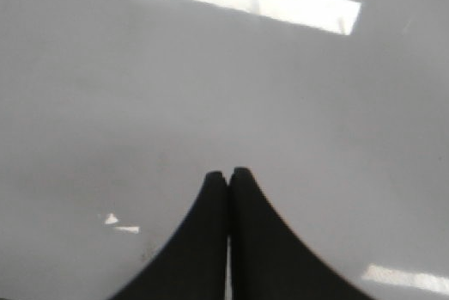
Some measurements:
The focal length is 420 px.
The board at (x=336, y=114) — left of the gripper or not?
nope
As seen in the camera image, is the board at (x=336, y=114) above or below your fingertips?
above
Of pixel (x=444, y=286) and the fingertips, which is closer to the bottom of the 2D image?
pixel (x=444, y=286)
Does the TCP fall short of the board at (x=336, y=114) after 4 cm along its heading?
yep
